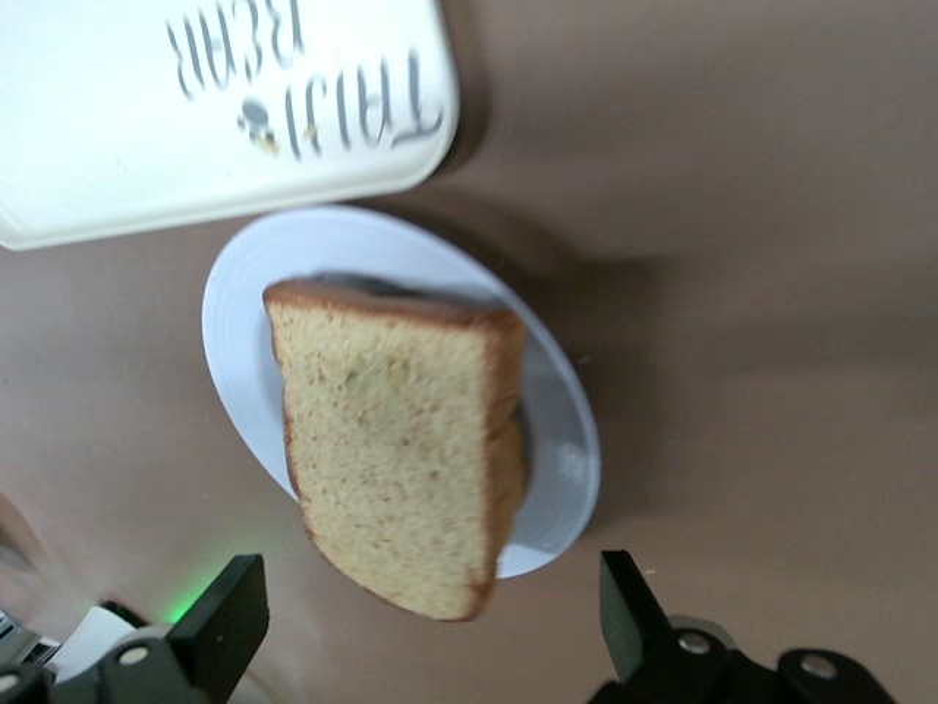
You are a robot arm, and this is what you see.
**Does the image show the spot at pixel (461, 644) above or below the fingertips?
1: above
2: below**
2

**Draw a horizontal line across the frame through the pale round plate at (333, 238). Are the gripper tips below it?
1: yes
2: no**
1

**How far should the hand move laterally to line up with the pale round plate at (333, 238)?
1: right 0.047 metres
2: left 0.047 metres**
2

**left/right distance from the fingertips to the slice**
Left 0.016 metres

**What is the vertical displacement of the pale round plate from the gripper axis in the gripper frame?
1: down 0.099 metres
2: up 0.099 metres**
2

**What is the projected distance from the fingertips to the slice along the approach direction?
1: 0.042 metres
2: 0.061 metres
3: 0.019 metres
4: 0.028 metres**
2

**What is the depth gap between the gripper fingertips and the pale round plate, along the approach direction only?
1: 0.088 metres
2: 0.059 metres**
1

